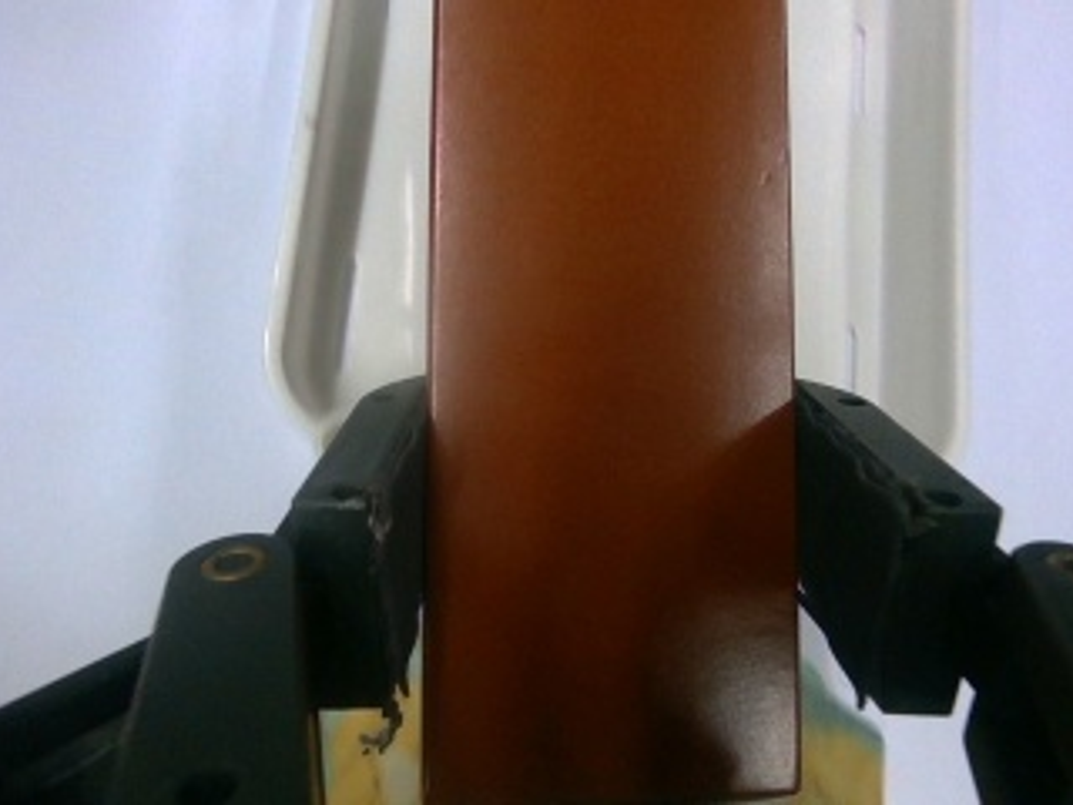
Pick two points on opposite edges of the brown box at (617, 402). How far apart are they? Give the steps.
Physical size ≈ 4.0 cm
Edges: (434, 402), (789, 402)
Size in the image = 789 - 434 = 355 px
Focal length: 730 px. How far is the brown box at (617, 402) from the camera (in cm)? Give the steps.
Distance from the camera = focal length · physical size / size in the image = 730 · 4.0 / 355 = 8.2 cm
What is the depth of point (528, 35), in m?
0.083
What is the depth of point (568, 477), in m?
0.080
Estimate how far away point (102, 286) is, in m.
0.212
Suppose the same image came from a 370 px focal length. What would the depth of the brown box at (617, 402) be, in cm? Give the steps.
Distance from the camera = focal length · physical size / size in the image = 370 · 4.0 / 355 = 4.2 cm
